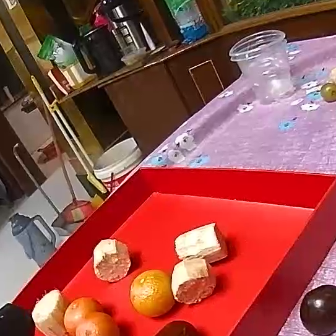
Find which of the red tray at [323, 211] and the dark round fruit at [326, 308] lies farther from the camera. It would be the red tray.
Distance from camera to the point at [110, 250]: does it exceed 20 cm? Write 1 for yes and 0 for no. 1
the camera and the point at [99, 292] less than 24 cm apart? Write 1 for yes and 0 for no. 0
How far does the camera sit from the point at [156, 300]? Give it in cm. Roughly 24.2 cm from the viewpoint.
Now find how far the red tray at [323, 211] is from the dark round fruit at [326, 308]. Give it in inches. I'd say 2.7 in.
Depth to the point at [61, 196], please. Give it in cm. Close to 291.6 cm.
